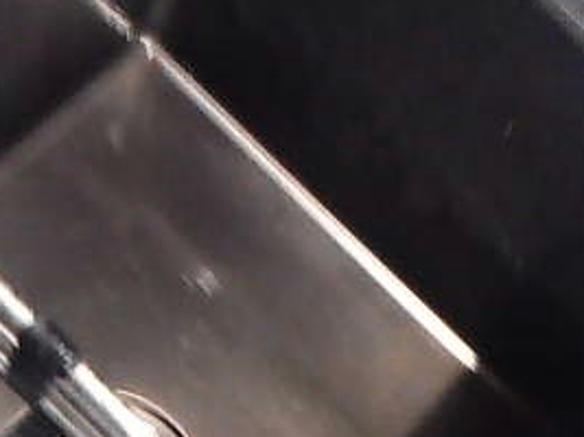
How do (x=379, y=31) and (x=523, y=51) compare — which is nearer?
(x=523, y=51)

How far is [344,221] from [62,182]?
162 mm

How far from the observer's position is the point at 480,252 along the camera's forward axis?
0.527 metres

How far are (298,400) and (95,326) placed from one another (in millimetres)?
117

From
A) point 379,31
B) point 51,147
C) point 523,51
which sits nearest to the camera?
point 523,51

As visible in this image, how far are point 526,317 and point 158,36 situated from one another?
256 millimetres

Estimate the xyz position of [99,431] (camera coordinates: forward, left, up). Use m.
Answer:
(0.313, 0.062, -0.069)

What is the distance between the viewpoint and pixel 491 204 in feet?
1.644

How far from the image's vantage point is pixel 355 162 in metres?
0.542

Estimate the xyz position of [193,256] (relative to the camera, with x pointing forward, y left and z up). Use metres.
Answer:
(0.544, 0.054, -0.021)

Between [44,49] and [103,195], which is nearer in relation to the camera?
[44,49]

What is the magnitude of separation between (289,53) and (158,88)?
0.306ft

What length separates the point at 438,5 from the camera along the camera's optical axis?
1.465 ft

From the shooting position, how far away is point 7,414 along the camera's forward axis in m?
0.478

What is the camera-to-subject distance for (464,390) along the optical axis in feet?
1.873

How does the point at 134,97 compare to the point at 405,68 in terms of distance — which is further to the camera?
the point at 134,97

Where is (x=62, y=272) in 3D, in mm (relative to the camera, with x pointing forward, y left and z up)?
(515, 121, -28)

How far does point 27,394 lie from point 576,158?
262mm

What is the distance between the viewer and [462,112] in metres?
0.476

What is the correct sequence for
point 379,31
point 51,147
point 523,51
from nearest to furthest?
point 523,51 → point 379,31 → point 51,147

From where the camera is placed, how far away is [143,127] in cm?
56.1

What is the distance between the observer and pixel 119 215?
53.7 cm

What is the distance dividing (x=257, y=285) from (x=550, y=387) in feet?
0.564
